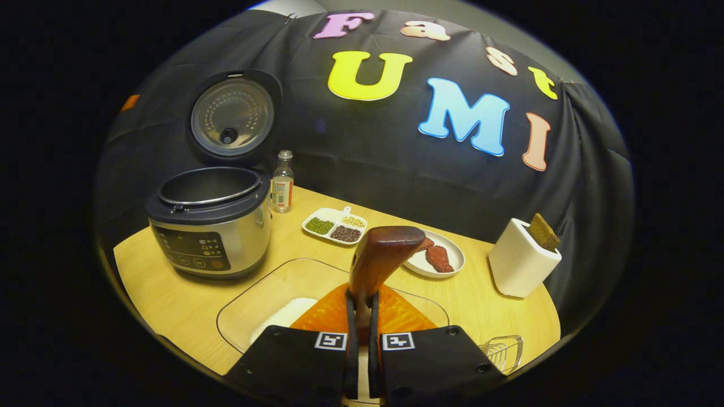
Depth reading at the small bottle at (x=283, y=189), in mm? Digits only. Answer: 489
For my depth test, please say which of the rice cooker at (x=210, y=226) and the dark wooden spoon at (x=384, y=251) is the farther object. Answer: rice cooker
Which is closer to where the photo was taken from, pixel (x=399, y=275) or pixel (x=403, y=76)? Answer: pixel (x=399, y=275)
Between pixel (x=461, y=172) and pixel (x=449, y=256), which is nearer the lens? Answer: pixel (x=449, y=256)
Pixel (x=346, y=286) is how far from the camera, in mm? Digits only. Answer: 123
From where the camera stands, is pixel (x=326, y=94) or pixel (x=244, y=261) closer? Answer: pixel (x=244, y=261)
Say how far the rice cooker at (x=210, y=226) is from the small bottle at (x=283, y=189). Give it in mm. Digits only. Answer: 329
